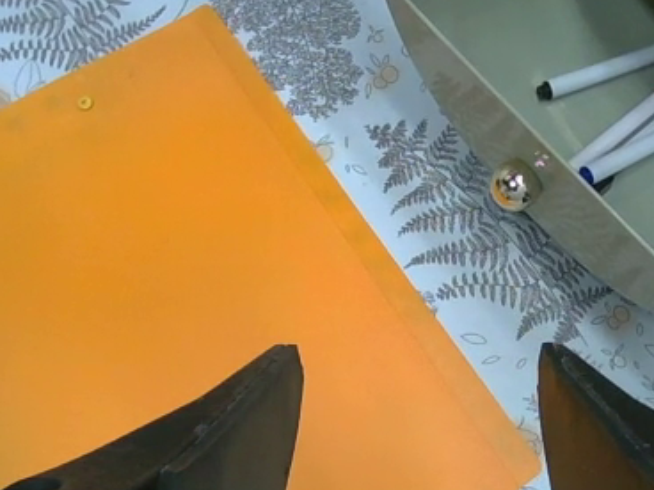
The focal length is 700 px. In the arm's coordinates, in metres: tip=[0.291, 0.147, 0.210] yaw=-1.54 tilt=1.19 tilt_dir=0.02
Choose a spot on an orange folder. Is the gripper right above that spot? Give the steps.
Orange folder: pixel (100, 247)
Spot straight below the gripper: (413, 439)
Offset right in the image ≈ -0.159 m
Offset up in the image ≈ 0.093 m
Image right, in the arm's axes = (cos(yaw), sin(yaw)) = (cos(-1.54), sin(-1.54)) = (0.031, -1.000)
Image up, in the arm's axes = (-sin(yaw), cos(yaw)) = (1.000, 0.031)
Move = offset right × image right + offset up × image up = -0.159 × (0.031, -1.000) + 0.093 × (1.000, 0.031) = (0.088, 0.162) m
Goal = tip + move = (0.291, 0.147) + (0.088, 0.162) = (0.379, 0.309) m
Length of the move = √(0.088² + 0.162²) = 0.184 m
Lined up (within 0.02 m)? 0.184 ≥ 0.02, so no
